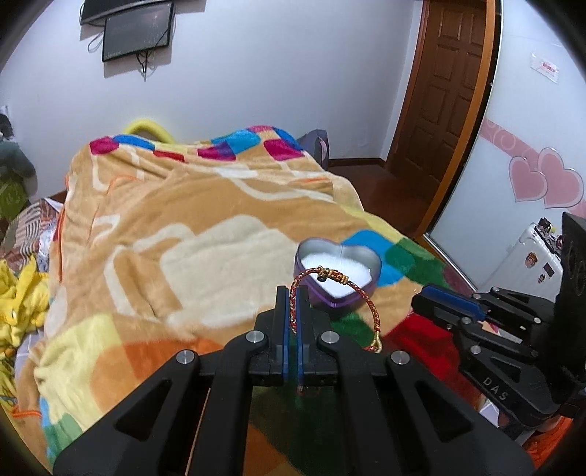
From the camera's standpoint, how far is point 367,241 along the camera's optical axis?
32.7cm

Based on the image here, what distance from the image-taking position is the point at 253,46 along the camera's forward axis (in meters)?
0.963

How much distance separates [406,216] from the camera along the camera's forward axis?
1480 millimetres

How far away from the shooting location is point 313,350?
0.074 metres

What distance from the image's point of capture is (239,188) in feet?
1.197

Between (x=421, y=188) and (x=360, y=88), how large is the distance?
3.276 ft

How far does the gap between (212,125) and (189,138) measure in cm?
16.2

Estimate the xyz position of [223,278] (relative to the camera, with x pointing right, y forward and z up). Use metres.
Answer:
(-0.081, 0.251, -0.050)

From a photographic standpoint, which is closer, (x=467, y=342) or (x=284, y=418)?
(x=467, y=342)

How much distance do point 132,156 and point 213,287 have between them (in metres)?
0.462

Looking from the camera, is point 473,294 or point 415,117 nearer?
point 473,294

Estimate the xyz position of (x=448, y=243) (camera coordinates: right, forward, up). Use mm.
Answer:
(883, 1060, -42)

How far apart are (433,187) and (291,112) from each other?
4.257 ft

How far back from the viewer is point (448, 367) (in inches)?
6.68

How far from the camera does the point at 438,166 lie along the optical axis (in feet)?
4.961

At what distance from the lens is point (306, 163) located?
673 millimetres

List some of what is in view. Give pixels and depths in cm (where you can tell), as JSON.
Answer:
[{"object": "colourful plush blanket", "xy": [182, 256], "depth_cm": 26.3}, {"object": "wall screen", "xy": [137, 31]}, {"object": "brown door", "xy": [446, 109], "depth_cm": 125.6}, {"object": "purple heart-shaped tin", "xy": [338, 269]}]

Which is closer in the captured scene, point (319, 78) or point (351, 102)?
point (319, 78)
